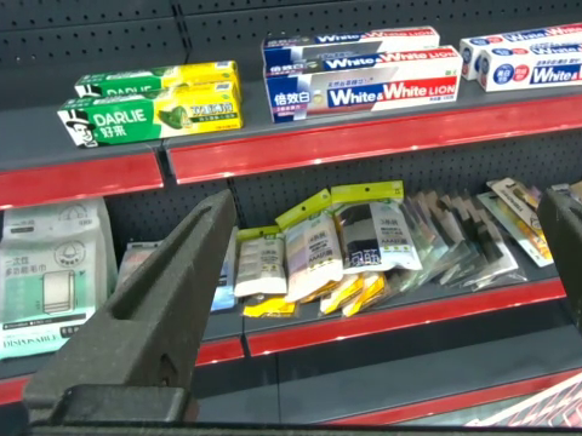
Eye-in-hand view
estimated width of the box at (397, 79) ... 6 centimeters
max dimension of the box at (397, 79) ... 23 centimeters
